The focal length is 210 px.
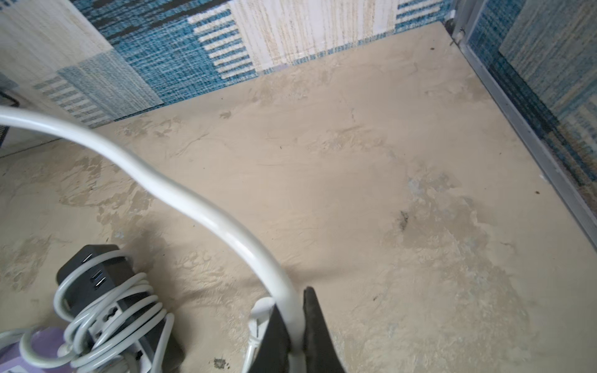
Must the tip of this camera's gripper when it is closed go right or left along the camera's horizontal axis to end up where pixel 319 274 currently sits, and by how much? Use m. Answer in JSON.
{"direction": "right", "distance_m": 0.026}

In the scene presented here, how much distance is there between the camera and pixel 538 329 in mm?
171

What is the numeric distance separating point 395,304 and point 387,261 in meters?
0.037

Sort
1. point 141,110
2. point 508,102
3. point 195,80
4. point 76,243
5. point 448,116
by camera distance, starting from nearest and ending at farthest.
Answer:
1. point 448,116
2. point 508,102
3. point 76,243
4. point 195,80
5. point 141,110

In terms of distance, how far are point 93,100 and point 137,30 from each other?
0.197m

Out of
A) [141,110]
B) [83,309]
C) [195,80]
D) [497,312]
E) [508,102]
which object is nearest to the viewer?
[497,312]

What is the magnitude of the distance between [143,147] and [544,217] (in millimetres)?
561

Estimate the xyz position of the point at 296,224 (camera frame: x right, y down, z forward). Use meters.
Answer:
(0.001, 0.046, 0.257)

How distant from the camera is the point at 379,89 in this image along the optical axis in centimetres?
31.0

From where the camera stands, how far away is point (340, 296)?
215mm

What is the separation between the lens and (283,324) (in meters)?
0.073

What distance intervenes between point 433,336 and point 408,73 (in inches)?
12.13

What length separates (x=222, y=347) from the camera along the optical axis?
0.222m

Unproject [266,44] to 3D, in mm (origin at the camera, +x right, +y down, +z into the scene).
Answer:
(-49, -227, 366)

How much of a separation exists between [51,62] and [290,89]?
16.49 inches

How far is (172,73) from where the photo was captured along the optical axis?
39.5 centimetres

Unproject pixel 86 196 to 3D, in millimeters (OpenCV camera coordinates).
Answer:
(-371, 20, 373)

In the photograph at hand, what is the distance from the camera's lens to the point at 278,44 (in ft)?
1.207

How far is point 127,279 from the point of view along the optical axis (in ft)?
0.776

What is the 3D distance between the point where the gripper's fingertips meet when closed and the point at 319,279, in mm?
141

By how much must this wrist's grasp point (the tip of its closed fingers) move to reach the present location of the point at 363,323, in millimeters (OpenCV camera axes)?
(64, 73, 106)

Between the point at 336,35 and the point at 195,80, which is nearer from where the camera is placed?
the point at 336,35

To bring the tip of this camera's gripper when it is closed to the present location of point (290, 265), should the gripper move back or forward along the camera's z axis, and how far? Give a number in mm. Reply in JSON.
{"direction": "forward", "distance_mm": 144}

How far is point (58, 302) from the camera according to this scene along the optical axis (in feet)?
0.691

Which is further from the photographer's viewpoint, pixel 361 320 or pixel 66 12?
pixel 66 12

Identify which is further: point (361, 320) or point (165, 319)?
point (165, 319)

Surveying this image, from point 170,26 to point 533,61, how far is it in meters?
0.506
